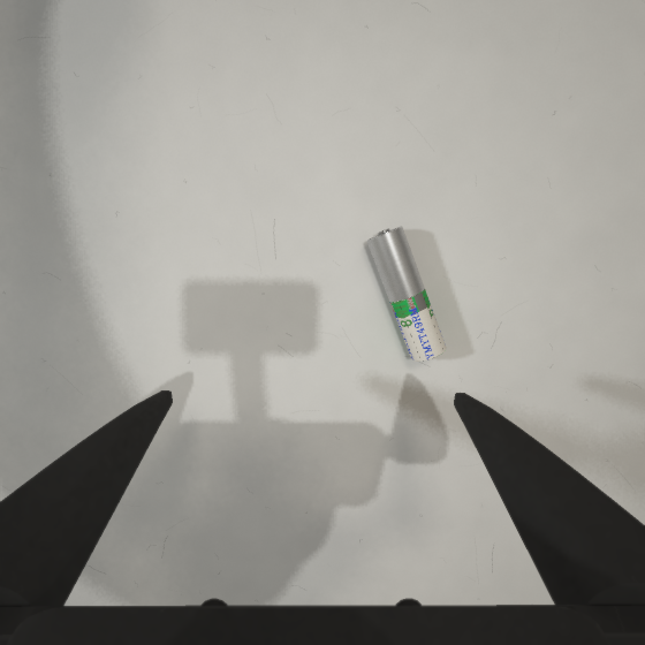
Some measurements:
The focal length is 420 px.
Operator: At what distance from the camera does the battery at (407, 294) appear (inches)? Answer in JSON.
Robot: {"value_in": 7.9}
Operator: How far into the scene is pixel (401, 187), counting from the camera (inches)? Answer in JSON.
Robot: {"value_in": 8.2}
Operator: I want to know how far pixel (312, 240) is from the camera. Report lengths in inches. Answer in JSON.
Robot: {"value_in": 8.4}
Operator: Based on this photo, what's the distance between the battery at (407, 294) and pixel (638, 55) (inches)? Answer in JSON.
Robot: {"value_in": 6.2}
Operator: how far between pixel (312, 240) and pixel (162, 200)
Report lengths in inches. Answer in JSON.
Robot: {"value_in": 3.0}
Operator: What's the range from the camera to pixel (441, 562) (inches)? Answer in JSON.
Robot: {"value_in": 9.7}
